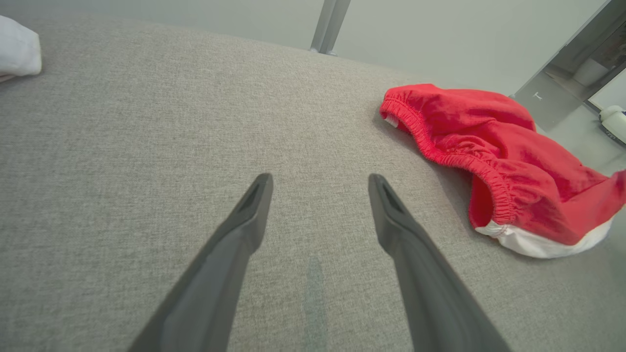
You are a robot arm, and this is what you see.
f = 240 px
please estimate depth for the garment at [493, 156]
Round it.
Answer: roughly 8 inches
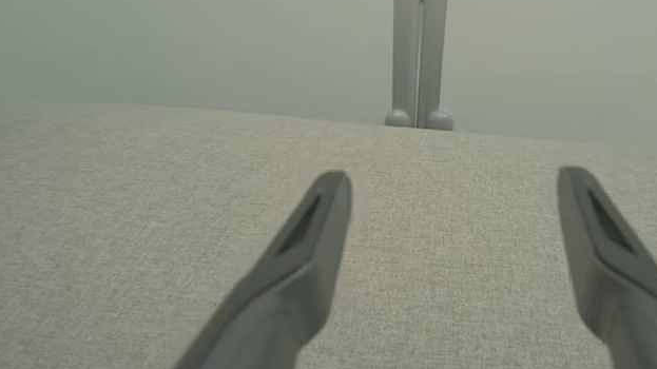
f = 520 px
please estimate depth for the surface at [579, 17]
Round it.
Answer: roughly 26 inches
